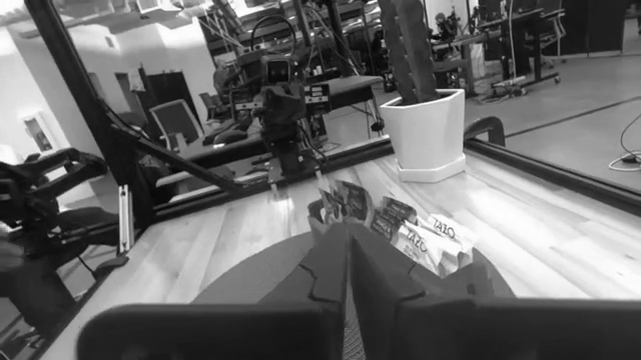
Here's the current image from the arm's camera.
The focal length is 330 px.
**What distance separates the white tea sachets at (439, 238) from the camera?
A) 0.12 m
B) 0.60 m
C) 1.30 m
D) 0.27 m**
D

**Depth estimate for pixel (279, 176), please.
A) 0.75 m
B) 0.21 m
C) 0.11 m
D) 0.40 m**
A

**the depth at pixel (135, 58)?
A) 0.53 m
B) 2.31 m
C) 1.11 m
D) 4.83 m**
D

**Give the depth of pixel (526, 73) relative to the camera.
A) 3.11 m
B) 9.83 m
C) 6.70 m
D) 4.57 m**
D

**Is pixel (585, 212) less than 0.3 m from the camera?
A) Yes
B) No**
B

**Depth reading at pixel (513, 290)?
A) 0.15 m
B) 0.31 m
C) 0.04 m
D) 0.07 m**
B

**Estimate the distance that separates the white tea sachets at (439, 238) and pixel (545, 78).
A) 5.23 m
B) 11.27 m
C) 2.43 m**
A

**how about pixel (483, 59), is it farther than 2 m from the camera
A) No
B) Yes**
B

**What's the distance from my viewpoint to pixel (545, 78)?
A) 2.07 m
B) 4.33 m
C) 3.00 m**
B

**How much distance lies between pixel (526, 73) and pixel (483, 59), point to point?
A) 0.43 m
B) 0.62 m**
B

